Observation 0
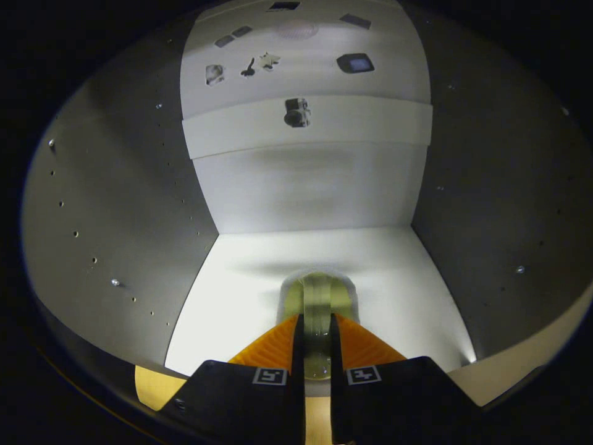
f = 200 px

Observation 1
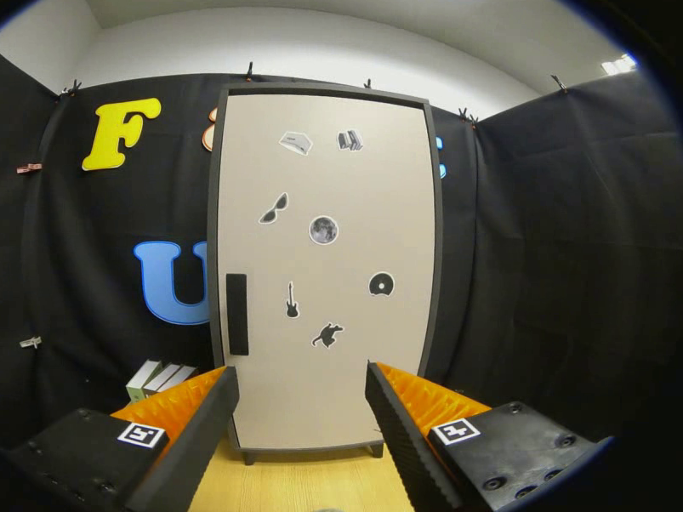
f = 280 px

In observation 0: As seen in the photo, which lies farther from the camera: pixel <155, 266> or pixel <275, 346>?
pixel <155, 266>
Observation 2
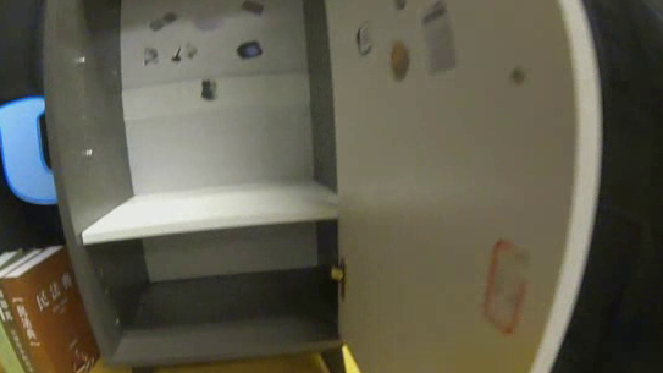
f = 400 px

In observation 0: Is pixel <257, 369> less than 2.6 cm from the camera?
no
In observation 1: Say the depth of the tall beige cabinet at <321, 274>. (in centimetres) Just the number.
42.1
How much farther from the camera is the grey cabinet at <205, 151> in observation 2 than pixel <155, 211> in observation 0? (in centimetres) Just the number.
53.1
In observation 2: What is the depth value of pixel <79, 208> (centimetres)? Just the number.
45.3
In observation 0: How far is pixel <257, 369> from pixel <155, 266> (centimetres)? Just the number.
19.2
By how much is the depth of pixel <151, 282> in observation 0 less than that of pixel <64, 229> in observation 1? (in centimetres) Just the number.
43.4
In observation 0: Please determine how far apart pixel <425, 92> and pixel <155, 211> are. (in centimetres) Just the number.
36.6
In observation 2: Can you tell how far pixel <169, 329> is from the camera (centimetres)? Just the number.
55.6
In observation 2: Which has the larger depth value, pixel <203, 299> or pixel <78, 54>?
pixel <203, 299>
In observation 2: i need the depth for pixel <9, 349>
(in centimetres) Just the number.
46.6
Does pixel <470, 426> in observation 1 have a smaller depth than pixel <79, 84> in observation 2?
yes
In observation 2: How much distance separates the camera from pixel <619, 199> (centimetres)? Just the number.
79.9
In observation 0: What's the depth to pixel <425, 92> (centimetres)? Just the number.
16.2
